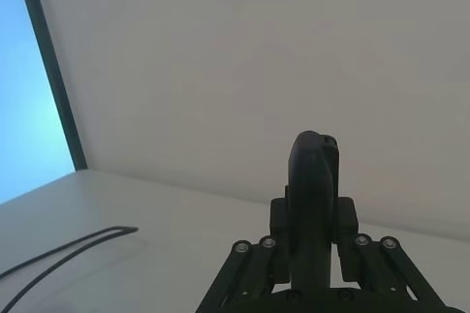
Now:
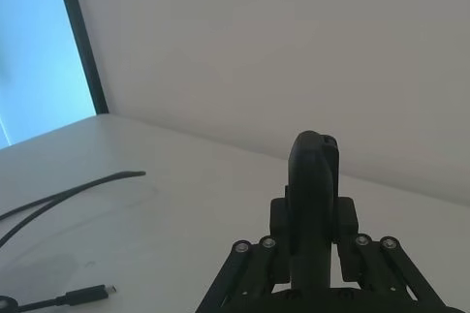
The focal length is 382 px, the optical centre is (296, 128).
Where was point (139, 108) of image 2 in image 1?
[121, 163]
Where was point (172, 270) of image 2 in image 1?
[170, 311]
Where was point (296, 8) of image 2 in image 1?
[265, 76]
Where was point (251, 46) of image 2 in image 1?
[227, 107]
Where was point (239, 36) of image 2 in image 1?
[217, 99]
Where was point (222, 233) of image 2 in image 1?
[211, 275]
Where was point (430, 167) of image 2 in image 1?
[386, 206]
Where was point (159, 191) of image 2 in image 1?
[149, 242]
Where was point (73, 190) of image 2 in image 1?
[67, 246]
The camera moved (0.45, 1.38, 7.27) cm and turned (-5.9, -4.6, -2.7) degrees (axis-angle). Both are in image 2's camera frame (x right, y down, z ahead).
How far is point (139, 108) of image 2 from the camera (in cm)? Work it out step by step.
Same point in image 1: (121, 163)
Lens distortion: small
With the camera's turn undone = (121, 163) rotated by (5.9, 4.6, 2.7) degrees = (157, 116)
Parallax in x = 157 - 139 = 18 px
Pixels from centre = 157 - 296 = -139 px
Depth = (focal length * move right - pixels from centre * move ahead) / parallax = (382 * 0.45 - (-139) * 7.27) / 18 = (171.9 - (-1010.53)) / 18 = 1182.43 / 18 = 65.7 cm
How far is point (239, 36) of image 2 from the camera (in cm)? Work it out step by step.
Same point in image 1: (217, 99)
Lens distortion: small
With the camera's turn undone = (217, 99) rotated by (5.9, 4.6, 2.7) degrees = (250, 57)
Parallax in y = 57 - 36 = 21 px
Pixels from centre = 57 - 128 = -71 px
Depth = (focal length * move down - pixels from centre * move ahead) / parallax = (382 * 1.38 - (-71) * 7.27) / 21 = (527.16 - (-516.17)) / 21 = 1043.33 / 21 = 49.7 cm
